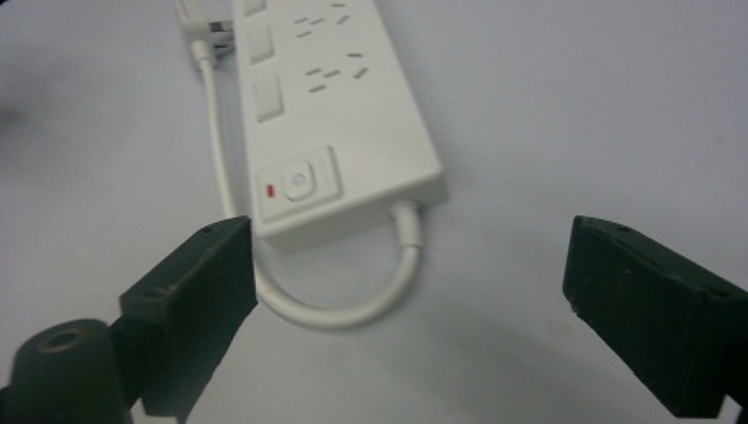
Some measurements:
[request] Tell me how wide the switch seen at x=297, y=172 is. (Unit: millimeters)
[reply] 13 mm
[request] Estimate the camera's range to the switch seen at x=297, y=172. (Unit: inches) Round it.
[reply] 7 in
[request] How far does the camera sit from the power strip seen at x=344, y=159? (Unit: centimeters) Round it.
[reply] 17 cm
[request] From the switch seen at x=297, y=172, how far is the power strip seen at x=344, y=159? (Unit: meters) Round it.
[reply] 0.02 m
